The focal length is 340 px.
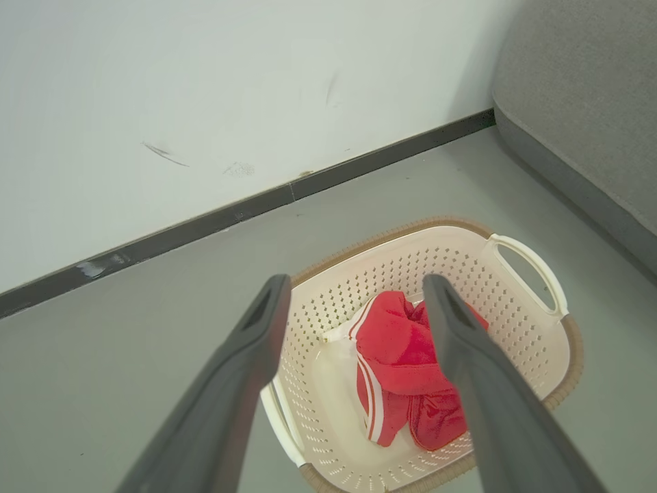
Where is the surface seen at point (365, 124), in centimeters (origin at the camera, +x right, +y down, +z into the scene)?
(6.3, -20.8, 56.2)

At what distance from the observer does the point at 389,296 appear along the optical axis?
407 mm

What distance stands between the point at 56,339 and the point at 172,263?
7.61 inches

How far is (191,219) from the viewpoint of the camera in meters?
0.577

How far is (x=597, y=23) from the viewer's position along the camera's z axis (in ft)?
1.120

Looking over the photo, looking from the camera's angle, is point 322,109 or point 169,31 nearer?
point 169,31

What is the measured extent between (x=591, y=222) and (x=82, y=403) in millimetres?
812

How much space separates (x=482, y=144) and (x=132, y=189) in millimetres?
627

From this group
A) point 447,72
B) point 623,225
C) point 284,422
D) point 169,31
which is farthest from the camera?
point 447,72

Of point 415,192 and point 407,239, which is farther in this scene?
point 415,192

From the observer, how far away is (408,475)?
31.5 centimetres

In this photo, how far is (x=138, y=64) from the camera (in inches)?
14.80

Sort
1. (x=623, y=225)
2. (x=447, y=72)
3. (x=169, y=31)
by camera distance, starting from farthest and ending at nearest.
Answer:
(x=447, y=72)
(x=623, y=225)
(x=169, y=31)

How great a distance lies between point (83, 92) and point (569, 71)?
0.589 metres

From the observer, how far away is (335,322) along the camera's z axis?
0.444 m

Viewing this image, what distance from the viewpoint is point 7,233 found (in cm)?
47.0

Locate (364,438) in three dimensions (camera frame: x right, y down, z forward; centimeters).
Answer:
(4.2, 22.5, 39.0)

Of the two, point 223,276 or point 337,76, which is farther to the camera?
point 223,276

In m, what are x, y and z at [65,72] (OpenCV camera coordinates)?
(-0.275, -0.182, 0.355)

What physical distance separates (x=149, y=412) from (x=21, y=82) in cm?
40.2

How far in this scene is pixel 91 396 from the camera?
1.534ft

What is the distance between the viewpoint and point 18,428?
455 mm

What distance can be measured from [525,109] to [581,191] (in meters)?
0.156
